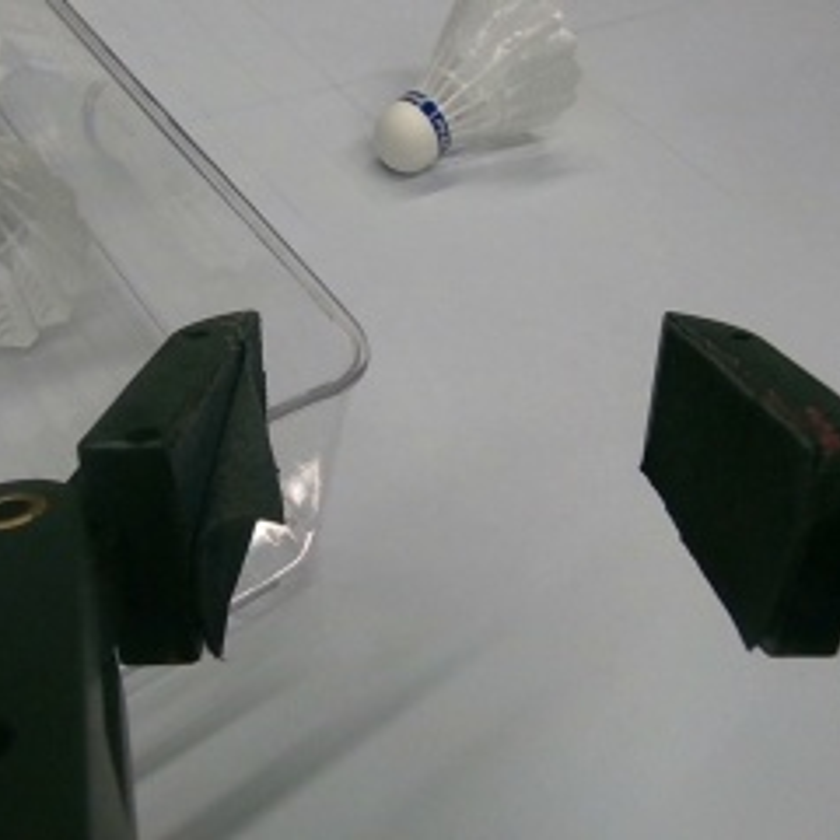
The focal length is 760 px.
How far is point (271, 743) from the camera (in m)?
0.162
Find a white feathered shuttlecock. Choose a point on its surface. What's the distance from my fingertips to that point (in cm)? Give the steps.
Where the fingertips would meet: pixel (458, 388), depth ≈ 10.8 cm
White feathered shuttlecock: pixel (498, 89), depth ≈ 28.2 cm
Ahead = object depth − fingertip depth = 28.2 − 10.8 = 17.4 cm
Right of the fingertips ≈ 2.3 cm
Down from the fingertips ≈ -11.9 cm
Distance = √(ahead² + right² + down²) = √(17.4² + 2.3² + (-11.9)²) = 21.2 cm
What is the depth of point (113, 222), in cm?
24.4
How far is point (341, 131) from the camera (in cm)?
30.0
